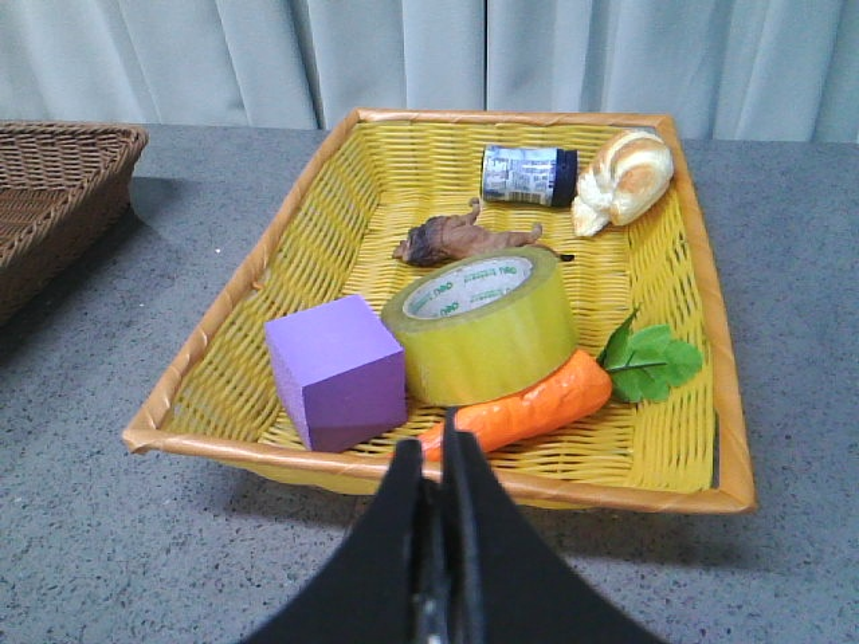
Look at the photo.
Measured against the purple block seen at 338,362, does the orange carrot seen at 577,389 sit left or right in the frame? right
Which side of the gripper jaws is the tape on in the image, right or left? right
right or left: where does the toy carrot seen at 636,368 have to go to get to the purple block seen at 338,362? left
